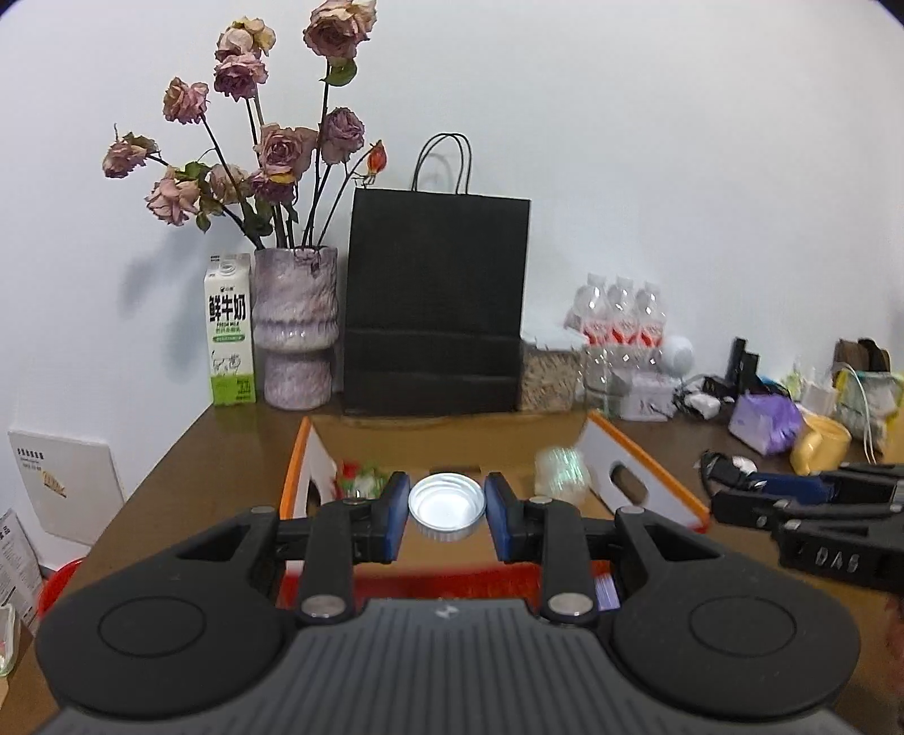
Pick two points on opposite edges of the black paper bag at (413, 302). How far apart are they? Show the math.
Real size: about 25.6 cm
Edges: (344, 299), (522, 308)
Size in the image = sqrt((522 - 344)^2 + (308 - 299)^2) = 178 px
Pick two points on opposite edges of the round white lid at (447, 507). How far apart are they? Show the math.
Real size: about 2.3 cm
Edges: (447, 472), (447, 541)
Size in the image = 541 - 472 = 69 px
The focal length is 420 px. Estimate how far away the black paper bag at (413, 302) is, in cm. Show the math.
Distance from the camera = focal length * real size / size in the image = 420 * 25.6 / 178 = 60.4 cm
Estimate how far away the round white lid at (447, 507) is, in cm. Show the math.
Distance from the camera = focal length * real size / size in the image = 420 * 2.3 / 69 = 14.0 cm
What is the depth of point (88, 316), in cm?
62.3
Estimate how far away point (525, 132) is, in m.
0.630
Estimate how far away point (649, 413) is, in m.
0.666
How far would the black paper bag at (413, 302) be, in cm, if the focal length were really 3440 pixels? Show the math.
Distance from the camera = focal length * real size / size in the image = 3440 * 25.6 / 178 = 494.7 cm
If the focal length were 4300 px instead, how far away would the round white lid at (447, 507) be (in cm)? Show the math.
Distance from the camera = focal length * real size / size in the image = 4300 * 2.3 / 69 = 143.3 cm
